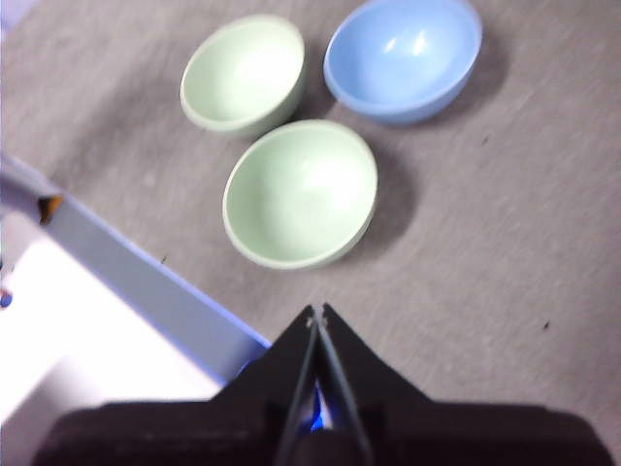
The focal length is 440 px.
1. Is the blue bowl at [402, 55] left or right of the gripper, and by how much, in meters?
right by 0.085 meters
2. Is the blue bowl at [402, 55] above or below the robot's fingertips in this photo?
above
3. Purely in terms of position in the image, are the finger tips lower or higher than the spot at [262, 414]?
higher
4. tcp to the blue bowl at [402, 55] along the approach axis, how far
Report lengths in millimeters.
about 361 millimeters
